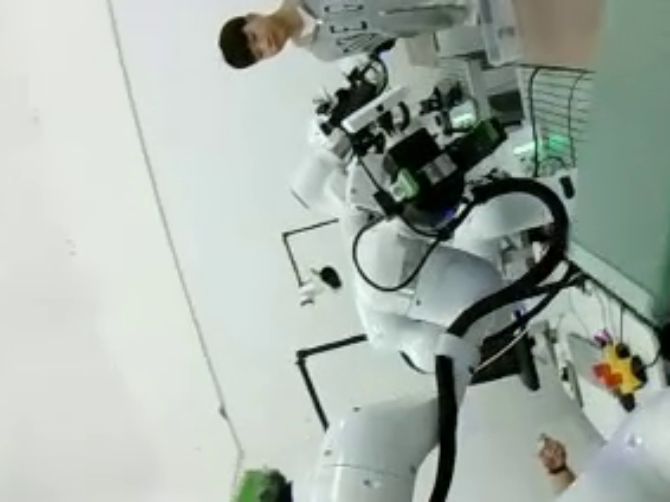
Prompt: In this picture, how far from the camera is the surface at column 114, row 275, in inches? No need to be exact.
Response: Looks like 207 in.

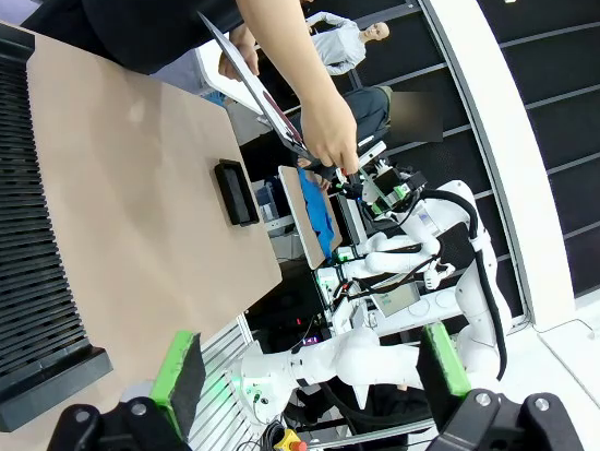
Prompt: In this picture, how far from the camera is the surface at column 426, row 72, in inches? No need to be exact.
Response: Looks like 178 in.

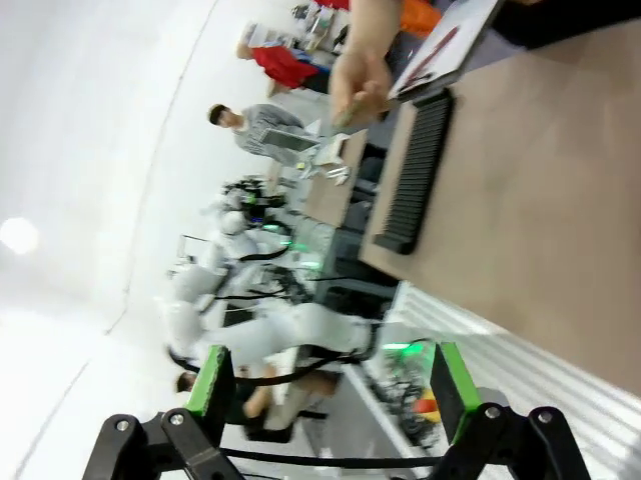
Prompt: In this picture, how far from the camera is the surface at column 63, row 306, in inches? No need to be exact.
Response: Looks like 167 in.

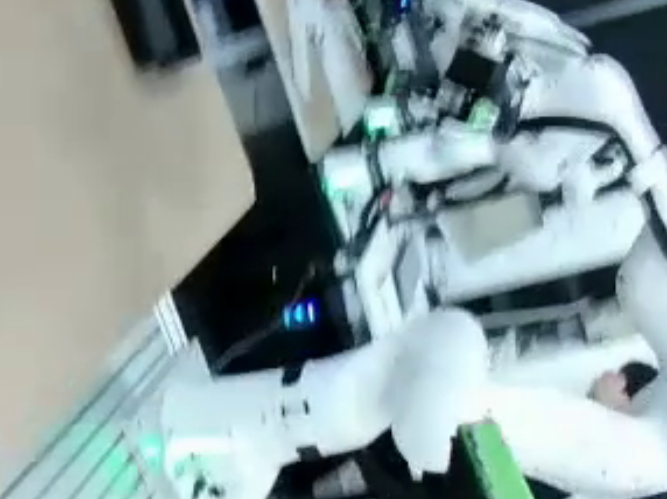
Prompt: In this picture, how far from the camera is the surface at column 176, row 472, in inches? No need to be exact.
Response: Looks like 38 in.

